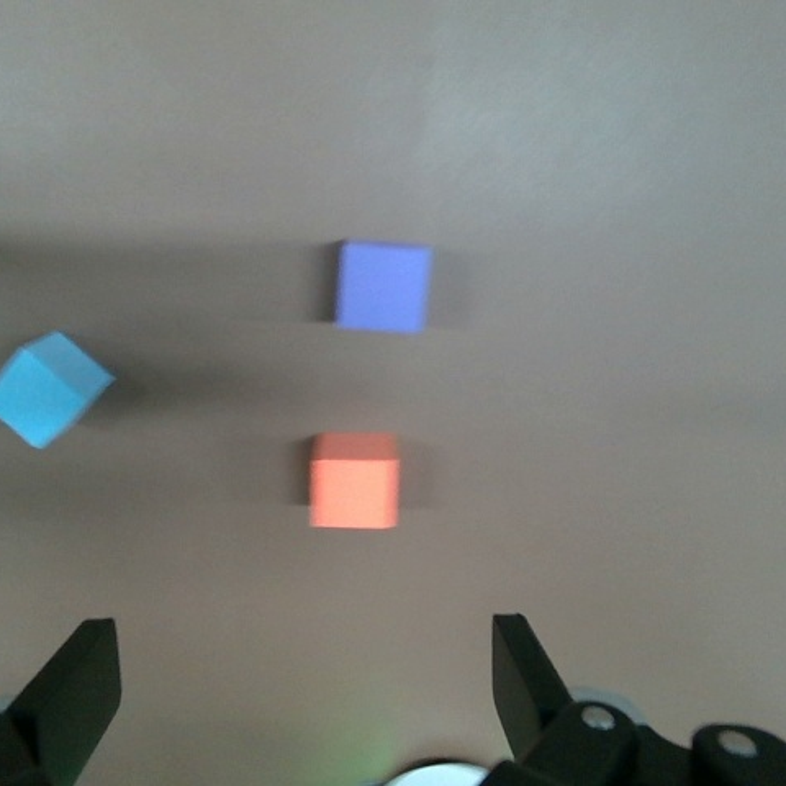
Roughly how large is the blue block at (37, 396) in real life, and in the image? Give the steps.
True size: about 8.4 cm
Edges: (10, 428), (80, 348)
Apparent size = sqrt((80 - 10)^2 + (428 - 348)^2) = 106 px
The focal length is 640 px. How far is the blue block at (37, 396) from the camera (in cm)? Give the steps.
Distance from the camera = focal length * true size / apparent size = 640 * 8.4 / 106 = 50.7 cm
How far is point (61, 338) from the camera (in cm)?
52.7
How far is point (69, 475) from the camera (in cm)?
57.8
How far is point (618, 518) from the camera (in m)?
0.578
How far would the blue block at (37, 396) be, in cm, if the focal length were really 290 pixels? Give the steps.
Distance from the camera = focal length * true size / apparent size = 290 * 8.4 / 106 = 23.0 cm
